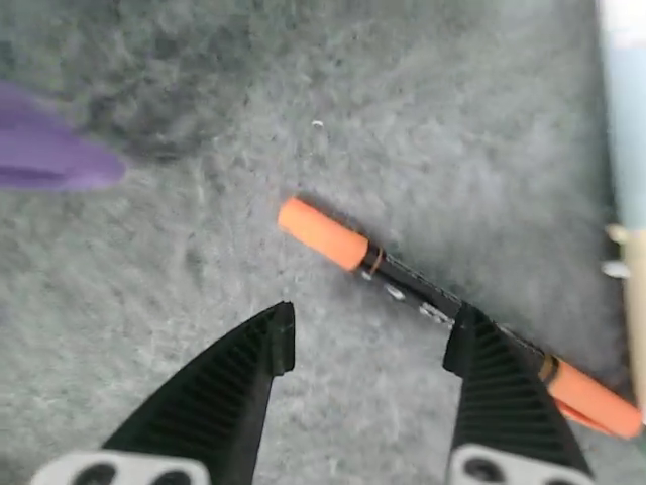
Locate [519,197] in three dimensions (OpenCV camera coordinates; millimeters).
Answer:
(54, -13, 131)

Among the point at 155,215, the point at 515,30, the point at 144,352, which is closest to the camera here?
the point at 515,30

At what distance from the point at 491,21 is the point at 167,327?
13.3 centimetres

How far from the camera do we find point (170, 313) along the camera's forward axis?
0.152 m

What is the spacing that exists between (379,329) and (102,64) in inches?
4.41

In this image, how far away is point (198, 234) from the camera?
139 mm

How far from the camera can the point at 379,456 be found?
178mm

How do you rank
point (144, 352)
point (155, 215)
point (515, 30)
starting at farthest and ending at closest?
point (144, 352), point (155, 215), point (515, 30)

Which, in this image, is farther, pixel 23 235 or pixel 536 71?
pixel 23 235

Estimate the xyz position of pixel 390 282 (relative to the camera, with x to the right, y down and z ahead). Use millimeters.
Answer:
(17, 12, 137)

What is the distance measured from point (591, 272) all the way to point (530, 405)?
7.2 centimetres

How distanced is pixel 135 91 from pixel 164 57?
0.012 metres

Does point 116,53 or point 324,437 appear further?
point 324,437

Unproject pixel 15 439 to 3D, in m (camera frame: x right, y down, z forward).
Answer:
(-0.128, 0.079, 0.183)

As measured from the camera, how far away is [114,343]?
15.9 cm

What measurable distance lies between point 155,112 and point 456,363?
0.103 m

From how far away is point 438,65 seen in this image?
11.7 centimetres

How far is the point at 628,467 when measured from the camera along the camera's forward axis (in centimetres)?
17.6

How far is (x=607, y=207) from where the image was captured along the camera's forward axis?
132 mm

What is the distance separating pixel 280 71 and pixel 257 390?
0.263 feet

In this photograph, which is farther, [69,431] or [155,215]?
[69,431]

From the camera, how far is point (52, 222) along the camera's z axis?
0.139 m

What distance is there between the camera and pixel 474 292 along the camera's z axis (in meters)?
0.145
